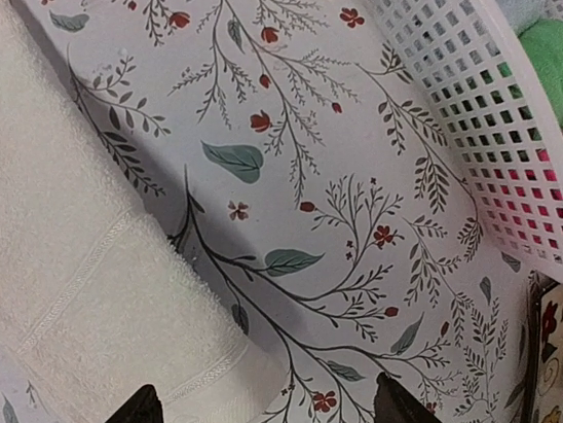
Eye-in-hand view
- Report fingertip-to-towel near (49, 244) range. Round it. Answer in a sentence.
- Right now, the towel near (49, 244) is 13 cm from the gripper tips.
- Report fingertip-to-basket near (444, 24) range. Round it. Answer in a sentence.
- Right now, the basket is 18 cm from the gripper tips.
